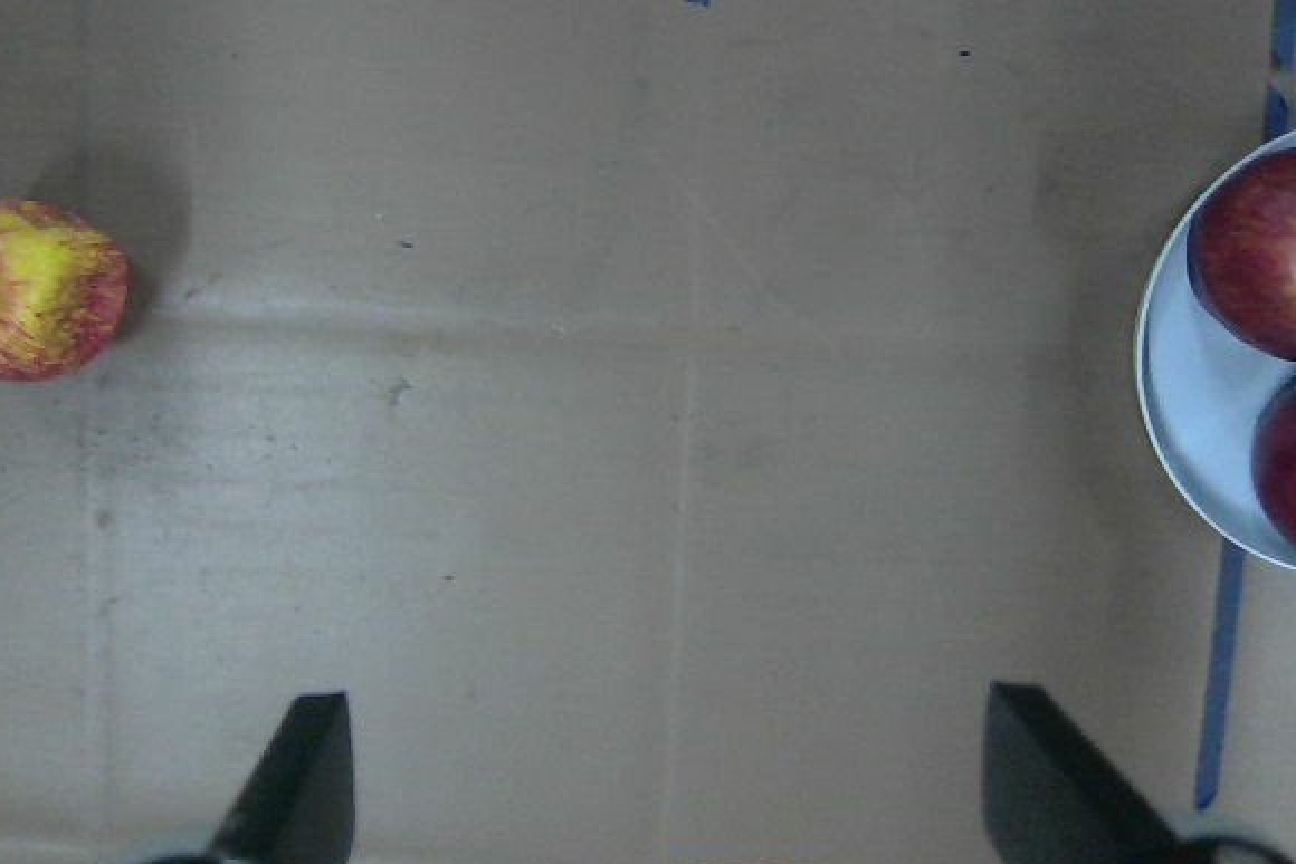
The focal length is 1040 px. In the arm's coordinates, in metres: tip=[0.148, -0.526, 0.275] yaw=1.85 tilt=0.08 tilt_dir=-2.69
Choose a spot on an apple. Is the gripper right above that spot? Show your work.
Apple: pixel (12, 289)
Going straight down, the gripper lands at: (630, 466)
Gap right in the image ≈ -0.218 m
Gap up in the image ≈ 0.076 m
Image right, in the arm's axes = (cos(yaw), sin(yaw)) = (cos(1.85), sin(1.85)) = (-0.276, 0.961)
Image up, in the arm's axes = (-sin(yaw), cos(yaw)) = (-0.961, -0.276)
Move = gap right × image right + gap up × image up = -0.218 × (-0.276, 0.961) + 0.076 × (-0.961, -0.276) = (-0.013, -0.230) m
Goal = tip + move = (0.148, -0.526) + (-0.013, -0.230) = (0.135, -0.756) m
Length of the move = √((-0.013)² + (-0.230)²) = 0.230 m
Lined up (within 0.02 m)? 0.230 ≥ 0.02, so no
